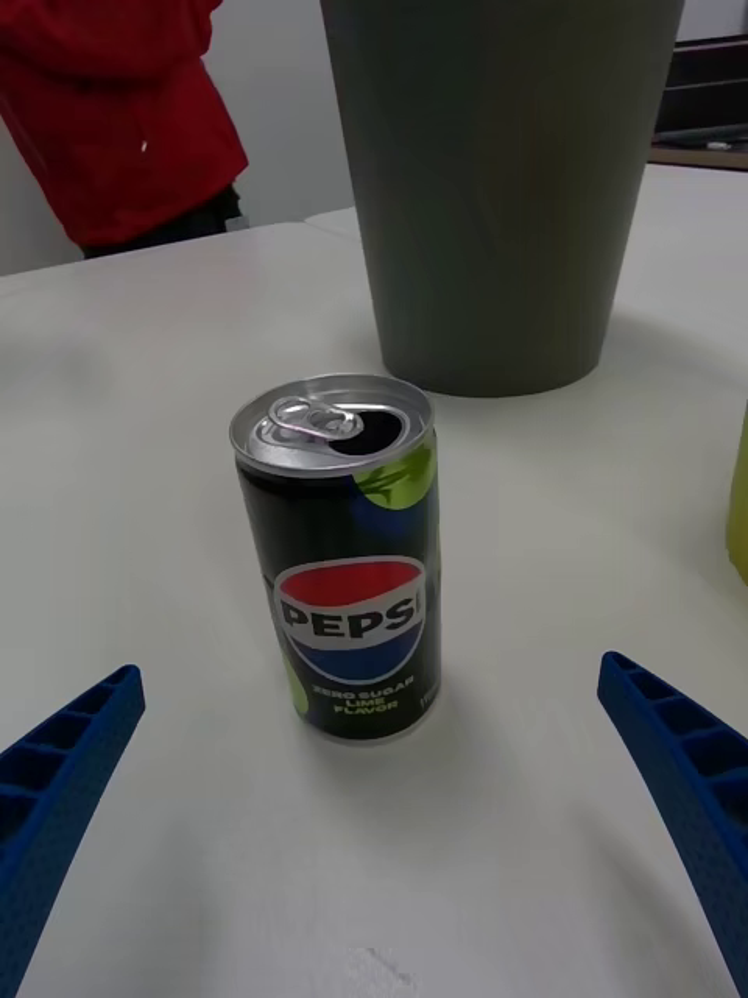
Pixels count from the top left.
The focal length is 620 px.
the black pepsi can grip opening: 4.9 cm
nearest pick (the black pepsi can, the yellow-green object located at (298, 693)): the black pepsi can
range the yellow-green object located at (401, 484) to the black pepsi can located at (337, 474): 1.6 cm
